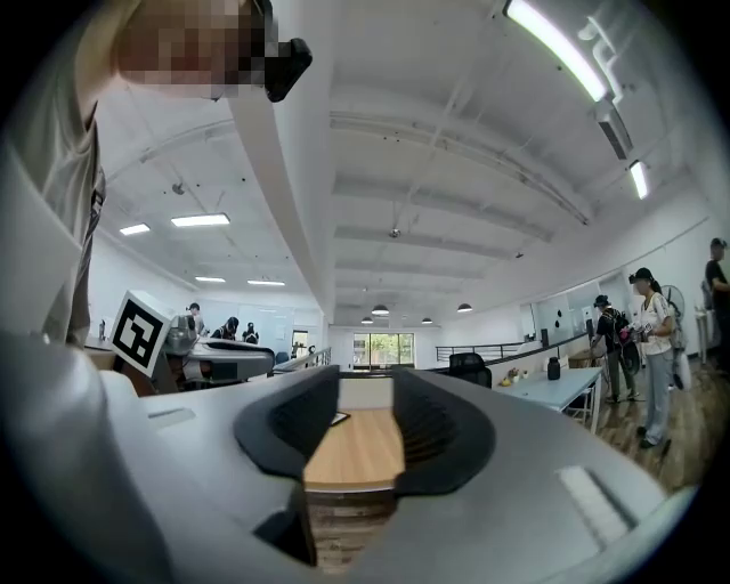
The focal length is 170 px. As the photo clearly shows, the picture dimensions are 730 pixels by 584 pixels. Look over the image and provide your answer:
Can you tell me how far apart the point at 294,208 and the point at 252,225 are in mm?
3090

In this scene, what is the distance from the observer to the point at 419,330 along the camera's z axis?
6735 mm

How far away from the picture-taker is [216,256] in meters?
4.51

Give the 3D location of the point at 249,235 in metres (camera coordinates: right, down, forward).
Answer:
(-2.866, -1.254, 3.735)

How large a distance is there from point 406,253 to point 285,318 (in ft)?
14.06

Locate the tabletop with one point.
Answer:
(354, 451)

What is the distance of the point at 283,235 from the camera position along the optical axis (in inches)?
57.82

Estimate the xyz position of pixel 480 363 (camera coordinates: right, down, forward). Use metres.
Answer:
(0.988, 0.659, 1.236)

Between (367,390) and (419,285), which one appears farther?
(419,285)

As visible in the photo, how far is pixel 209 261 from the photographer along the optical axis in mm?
4661

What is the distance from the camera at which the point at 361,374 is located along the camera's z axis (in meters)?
1.29

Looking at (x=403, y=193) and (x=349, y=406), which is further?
(x=403, y=193)

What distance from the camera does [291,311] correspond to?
540.2cm

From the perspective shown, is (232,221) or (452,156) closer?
(452,156)

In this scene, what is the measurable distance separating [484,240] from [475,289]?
2.60 metres

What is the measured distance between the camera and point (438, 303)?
23.331 ft

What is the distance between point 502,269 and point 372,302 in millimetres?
4961

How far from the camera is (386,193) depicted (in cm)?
264.5
